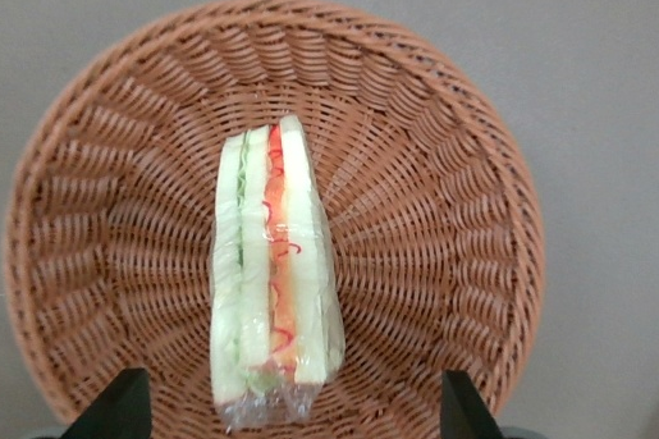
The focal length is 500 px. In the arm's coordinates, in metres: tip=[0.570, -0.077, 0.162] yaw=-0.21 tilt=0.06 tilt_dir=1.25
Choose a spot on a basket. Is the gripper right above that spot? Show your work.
Basket: at (435, 110)
Going straight down, the gripper lands at: (305, 337)
Error right in the picture ≈ 0.069 m
Error up in the picture ≈ 0.099 m
Picture right, in the arm's axes = (cos(yaw), sin(yaw)) = (cos(-0.21), sin(-0.21)) = (0.978, -0.208)
Picture up, in the arm's axes = (-sin(yaw), cos(yaw)) = (0.208, 0.978)
Move = error right × picture right + error up × picture up = 0.069 × (0.978, -0.208) + 0.099 × (0.208, 0.978) = (0.088, 0.082) m
Target = tip + move = (0.570, -0.077) + (0.088, 0.082) = (0.658, 0.005) m
Distance to move = √(0.088² + 0.082²) = 0.120 m
Lined up (within 0.02 m)? 0.120 ≥ 0.02, so no
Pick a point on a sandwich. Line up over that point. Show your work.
Sandwich: at (273, 277)
Going straight down, the gripper lands at: (305, 337)
Error right in the picture ≈ -0.014 m
Error up in the picture ≈ 0.023 m
Picture right, in the arm's axes = (cos(yaw), sin(yaw)) = (cos(-0.21), sin(-0.21)) = (0.978, -0.208)
Picture up, in the arm's axes = (-sin(yaw), cos(yaw)) = (0.208, 0.978)
Move = error right × picture right + error up × picture up = -0.014 × (0.978, -0.208) + 0.023 × (0.208, 0.978) = (-0.009, 0.025) m
Target = tip + move = (0.570, -0.077) + (-0.009, 0.025) = (0.561, -0.052) m
Distance to move = √((-0.009)² + 0.025²) = 0.027 m
Lined up before moving (within 0.02 m)? 0.027 ≥ 0.02, so no
